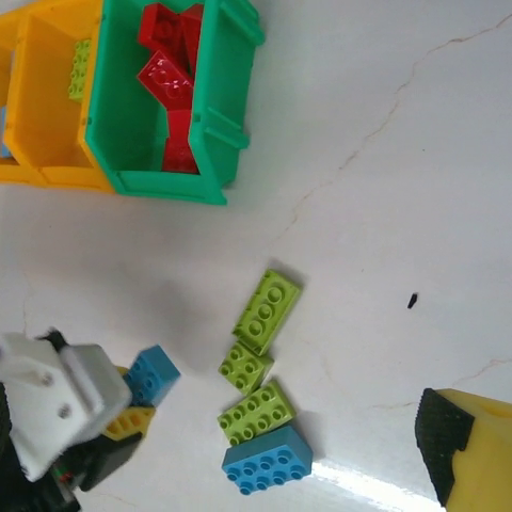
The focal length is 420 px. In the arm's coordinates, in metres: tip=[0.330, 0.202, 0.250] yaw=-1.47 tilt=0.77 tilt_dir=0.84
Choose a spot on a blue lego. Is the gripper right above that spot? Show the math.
Blue lego: at (276, 458)
Going straight down, the gripper lands at: (396, 325)
Offset right in the picture ≈ -0.079 m
Offset up in the picture ≈ -0.100 m
Picture right, in the arm's axes = (cos(yaw), sin(yaw)) = (cos(-1.47), sin(-1.47)) = (0.101, -0.995)
Picture up, in the arm's axes = (-sin(yaw), cos(yaw)) = (0.995, 0.101)
Move = offset right · picture right + offset up · picture up = -0.079 · (0.101, -0.995) + (-0.100) · (0.995, 0.101) = (-0.107, 0.069) m
New position = tip + move = (0.330, 0.202) + (-0.107, 0.069) = (0.223, 0.271) m
Length of the move = √((-0.107)² + 0.069²) = 0.127 m
Lined up (within 0.02 m)? 0.127 ≥ 0.02, so no
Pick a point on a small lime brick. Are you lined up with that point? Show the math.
Small lime brick: at (243, 368)
Going straight down, the gripper lands at: (396, 325)
Offset right in the picture ≈ -0.111 m
Offset up in the picture ≈ -0.039 m
Picture right, in the arm's axes = (cos(yaw), sin(yaw)) = (cos(-1.47), sin(-1.47)) = (0.101, -0.995)
Picture up, in the arm's axes = (-sin(yaw), cos(yaw)) = (0.995, 0.101)
Move = offset right · picture right + offset up · picture up = -0.111 · (0.101, -0.995) + (-0.039) · (0.995, 0.101) = (-0.050, 0.107) m
New position = tip + move = (0.330, 0.202) + (-0.050, 0.107) = (0.280, 0.309) m
Length of the move = √((-0.050)² + 0.107²) = 0.118 m
Lined up (within 0.02 m)? 0.118 ≥ 0.02, so no
